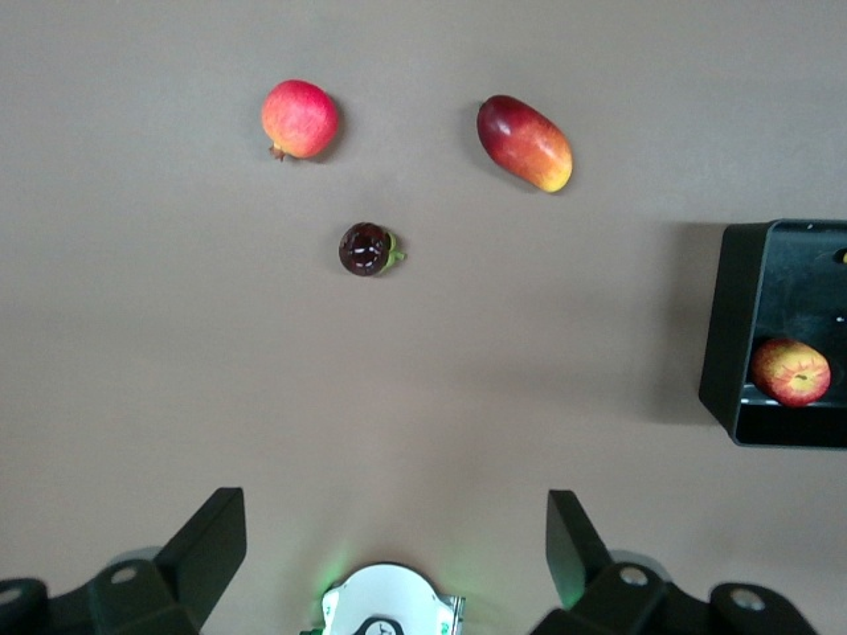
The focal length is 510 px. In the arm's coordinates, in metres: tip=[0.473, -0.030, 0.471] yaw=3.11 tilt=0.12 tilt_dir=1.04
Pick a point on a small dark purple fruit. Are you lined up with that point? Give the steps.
Small dark purple fruit: pixel (368, 252)
Where the gripper would land: (441, 298)
Error right in the image ≈ -0.080 m
Error up in the image ≈ 0.061 m
Image right, in the arm's axes = (cos(yaw), sin(yaw)) = (cos(3.11), sin(3.11)) = (-1.000, 0.032)
Image up, in the arm's axes = (-sin(yaw), cos(yaw)) = (-0.032, -1.000)
Move = error right × image right + error up × image up = -0.080 × (-1.000, 0.032) + 0.061 × (-0.032, -1.000) = (0.078, -0.064) m
New position = tip + move = (0.473, -0.030) + (0.078, -0.064) = (0.551, -0.094) m
Length of the move = √(0.078² + (-0.064)²) = 0.101 m
Lined up (within 0.02 m)? 0.101 ≥ 0.02, so no
